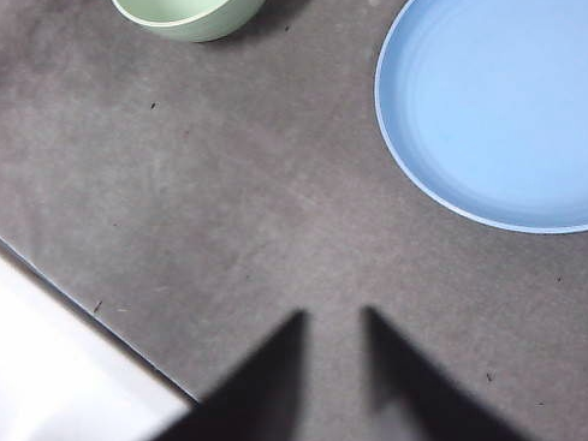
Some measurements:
how far away is the blue plate at pixel <546, 77> from the camera in this shot
(Unit: inches) About 12.9 inches.
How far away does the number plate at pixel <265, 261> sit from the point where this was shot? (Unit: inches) No number plate visible.
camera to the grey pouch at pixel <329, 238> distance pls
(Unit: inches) No grey pouch in this image.
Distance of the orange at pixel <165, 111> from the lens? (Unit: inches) Not found.
